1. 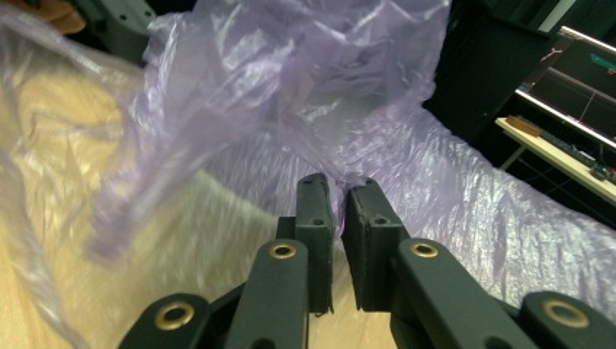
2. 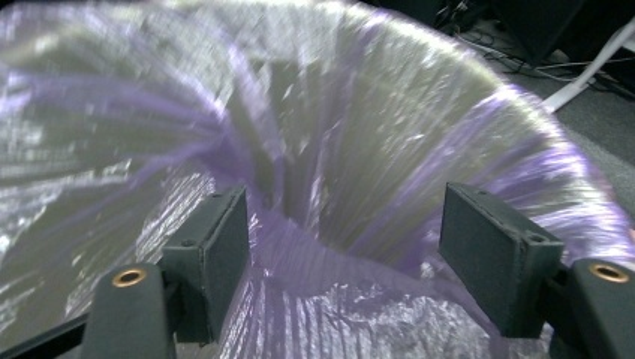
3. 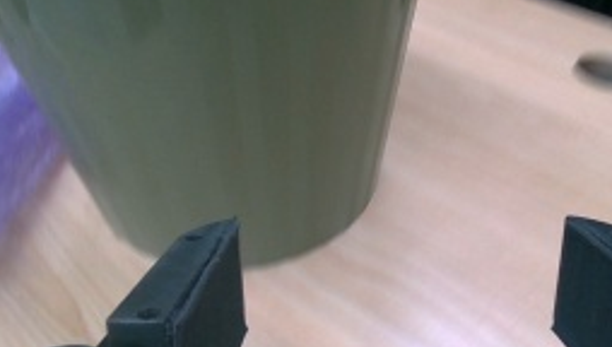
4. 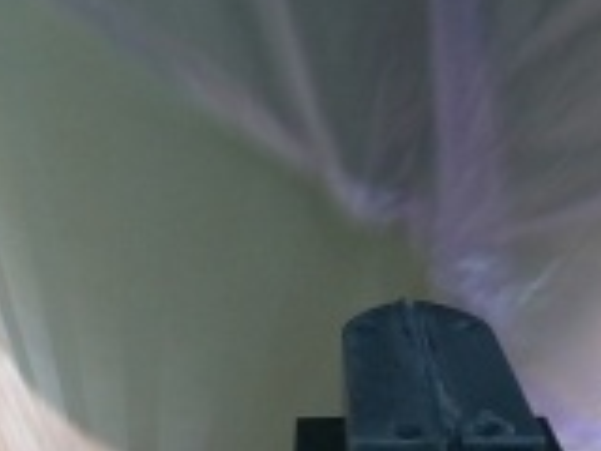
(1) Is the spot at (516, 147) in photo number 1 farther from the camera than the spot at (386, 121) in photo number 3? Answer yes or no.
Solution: Yes
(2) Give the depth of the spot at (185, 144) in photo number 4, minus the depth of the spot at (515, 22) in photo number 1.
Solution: -4.8 ft
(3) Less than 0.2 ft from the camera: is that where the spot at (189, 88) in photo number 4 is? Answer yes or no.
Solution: No
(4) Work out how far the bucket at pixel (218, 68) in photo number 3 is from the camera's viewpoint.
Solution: Around 0.6 ft
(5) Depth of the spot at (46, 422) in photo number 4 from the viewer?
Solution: Around 0.6 ft
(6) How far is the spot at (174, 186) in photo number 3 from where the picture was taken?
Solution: Around 0.7 ft
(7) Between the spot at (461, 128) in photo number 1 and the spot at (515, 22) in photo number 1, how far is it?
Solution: Around 1.9 ft
